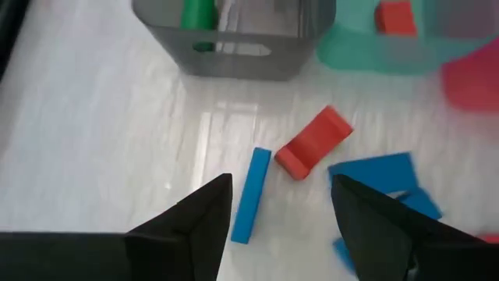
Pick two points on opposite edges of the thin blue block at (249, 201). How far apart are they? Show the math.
True size ≈ 7.5 cm
Opposite edges: (239, 242), (263, 148)
Size in the image = √((263 − 239)² + (242 − 148)²) = 97 px
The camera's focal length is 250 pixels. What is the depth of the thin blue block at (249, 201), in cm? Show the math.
Distance from the camera = focal length × true size ÷ size in the image = 250 × 7.5 ÷ 97 = 19.3 cm
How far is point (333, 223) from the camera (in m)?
0.220
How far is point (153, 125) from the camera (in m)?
0.234
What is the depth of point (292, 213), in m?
0.221
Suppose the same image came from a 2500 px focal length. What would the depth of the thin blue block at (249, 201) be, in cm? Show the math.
Distance from the camera = focal length × true size ÷ size in the image = 2500 × 7.5 ÷ 97 = 193.3 cm
